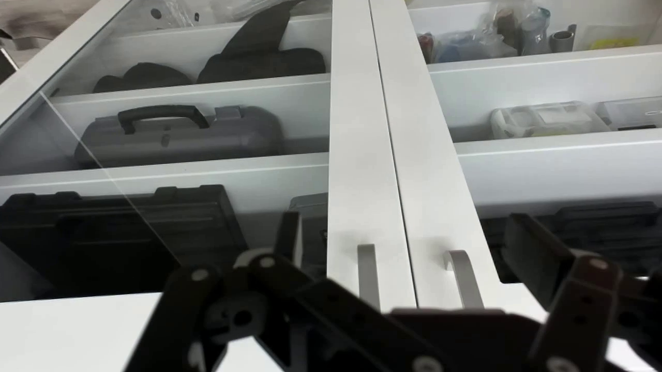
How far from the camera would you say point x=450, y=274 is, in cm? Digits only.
29.4
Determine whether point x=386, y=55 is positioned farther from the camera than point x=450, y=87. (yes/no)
no
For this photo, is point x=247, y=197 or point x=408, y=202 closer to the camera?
point x=408, y=202
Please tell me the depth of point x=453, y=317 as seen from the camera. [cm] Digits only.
9.4
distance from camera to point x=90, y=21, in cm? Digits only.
80.4
